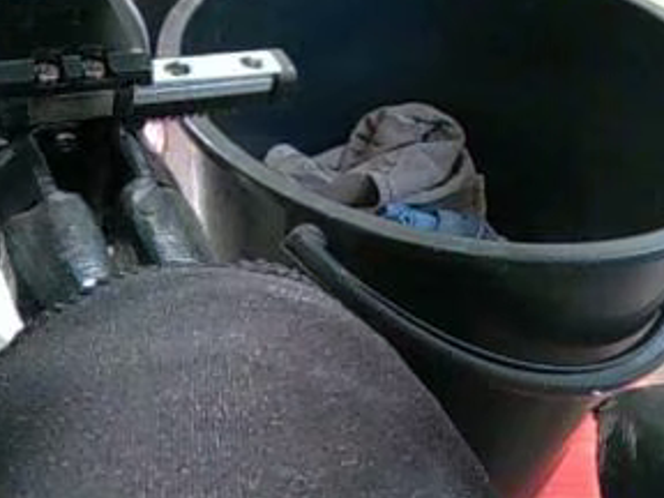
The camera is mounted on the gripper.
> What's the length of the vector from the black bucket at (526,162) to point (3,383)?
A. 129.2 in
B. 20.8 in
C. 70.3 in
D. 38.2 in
B.
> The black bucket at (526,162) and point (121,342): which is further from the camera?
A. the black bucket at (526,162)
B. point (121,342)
A.
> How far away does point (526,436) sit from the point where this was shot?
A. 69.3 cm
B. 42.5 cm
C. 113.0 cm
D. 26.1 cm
B.
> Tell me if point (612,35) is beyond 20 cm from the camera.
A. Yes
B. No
A.
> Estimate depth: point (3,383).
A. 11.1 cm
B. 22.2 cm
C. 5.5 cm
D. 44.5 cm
A.
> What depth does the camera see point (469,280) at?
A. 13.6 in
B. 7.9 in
A.
